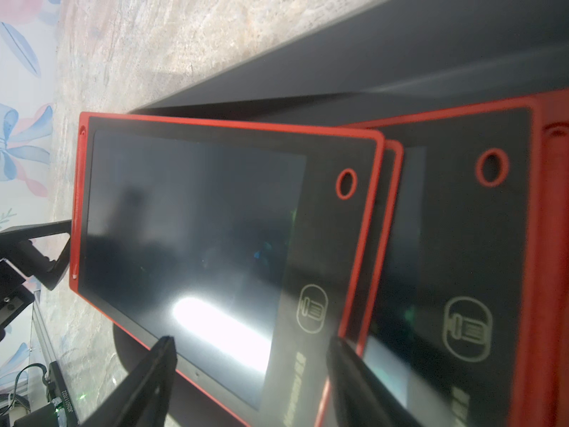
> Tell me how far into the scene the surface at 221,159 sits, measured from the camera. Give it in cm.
roughly 12.2 cm
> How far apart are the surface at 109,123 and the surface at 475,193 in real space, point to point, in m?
roughly 0.212 m
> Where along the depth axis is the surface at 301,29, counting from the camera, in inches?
roughly 5.6 in
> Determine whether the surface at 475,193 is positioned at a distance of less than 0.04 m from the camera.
no
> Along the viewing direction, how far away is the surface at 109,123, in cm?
roughly 16.0 cm
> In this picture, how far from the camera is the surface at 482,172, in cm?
roughly 9.2 cm
